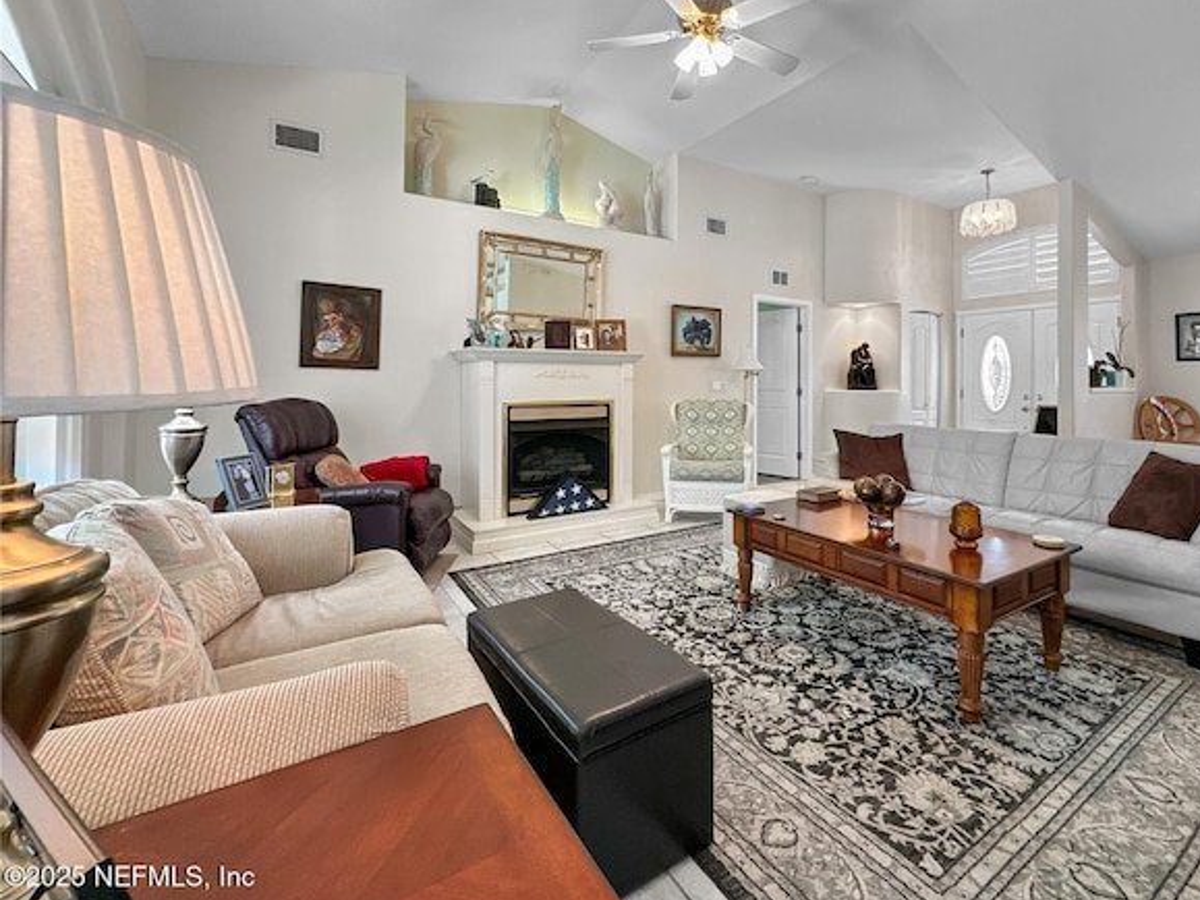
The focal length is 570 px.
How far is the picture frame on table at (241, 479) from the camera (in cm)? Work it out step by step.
Endpoints: (237, 455), (246, 510)
Physical size ≈ 29.6 cm
Size in the image = √((246 − 237)² + (510 − 455)²) = 56 px
Distance = focal length × physical size ÷ size in the image = 570 × 29.6 ÷ 56 = 301.3 cm
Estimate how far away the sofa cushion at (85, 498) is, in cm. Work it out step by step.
Endpoints: (37, 526), (135, 489)
Physical size ≈ 25.8 cm
Size in the image = √((135 − 37)² + (526 − 489)²) = 105 px
Distance = focal length × physical size ÷ size in the image = 570 × 25.8 ÷ 105 = 140.1 cm
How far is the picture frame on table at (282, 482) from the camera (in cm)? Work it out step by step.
Endpoints: (279, 462), (281, 507)
Physical size ≈ 19.8 cm
Size in the image = √((281 − 279)² + (507 − 462)²) = 45 px
Distance = focal length × physical size ÷ size in the image = 570 × 19.8 ÷ 45 = 250.8 cm
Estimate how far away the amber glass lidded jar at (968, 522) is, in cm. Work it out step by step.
Endpoints: (966, 500), (966, 549)
Physical size ≈ 19.6 cm
Size in the image = 549 − 500 = 49 px
Distance = focal length × physical size ÷ size in the image = 570 × 19.6 ÷ 49 = 228.0 cm
